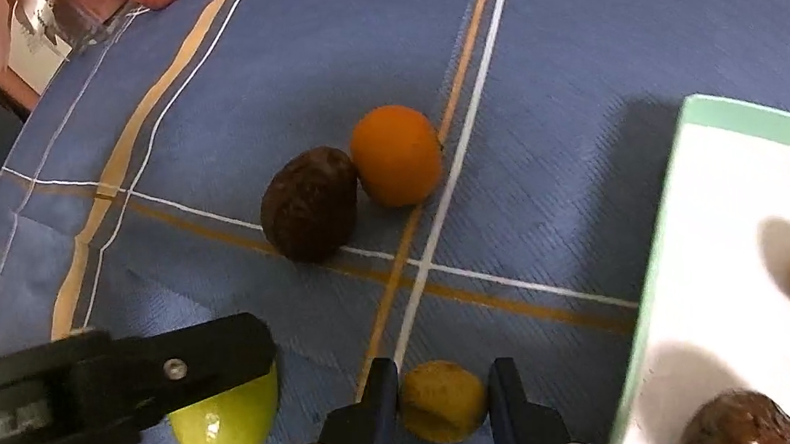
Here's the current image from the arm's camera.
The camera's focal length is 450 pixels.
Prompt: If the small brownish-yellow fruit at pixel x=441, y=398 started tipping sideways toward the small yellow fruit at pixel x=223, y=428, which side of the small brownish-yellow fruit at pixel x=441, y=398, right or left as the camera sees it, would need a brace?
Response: left

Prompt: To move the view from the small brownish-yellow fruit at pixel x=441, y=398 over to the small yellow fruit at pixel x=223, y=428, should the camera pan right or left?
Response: left

